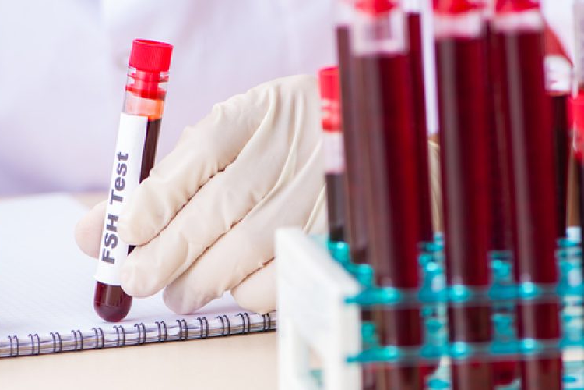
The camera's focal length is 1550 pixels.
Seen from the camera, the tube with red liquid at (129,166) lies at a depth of 24 inches.
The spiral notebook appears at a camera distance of 25 inches.
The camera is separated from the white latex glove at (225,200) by 24 inches.
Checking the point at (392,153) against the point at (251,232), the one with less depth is the point at (392,153).
